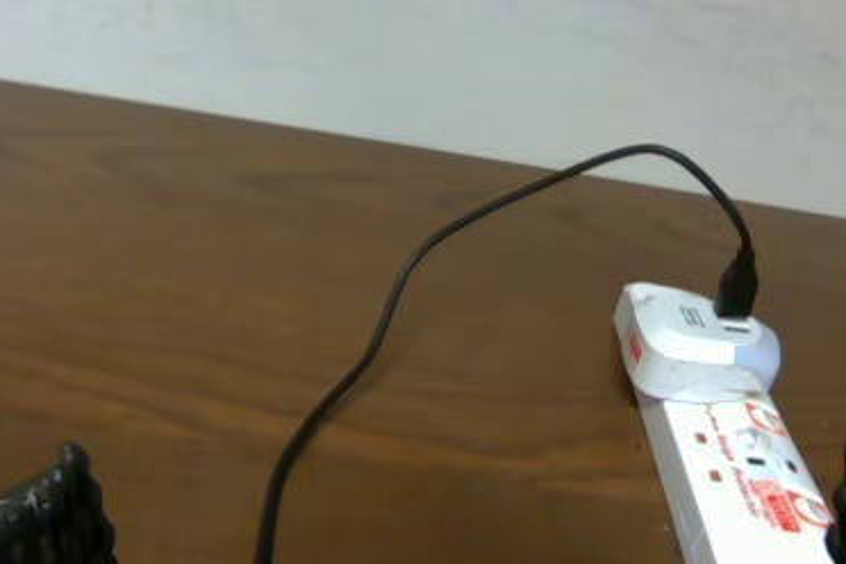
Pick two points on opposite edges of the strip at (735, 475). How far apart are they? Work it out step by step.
Actual span ≈ 6.0 cm
Endpoints: (668, 496), (799, 456)
Span in pixels = sqrt((799 - 668)^2 + (496 - 456)^2) = 137 px
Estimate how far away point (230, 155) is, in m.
0.546
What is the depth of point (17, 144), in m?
0.515
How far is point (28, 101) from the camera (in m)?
0.575
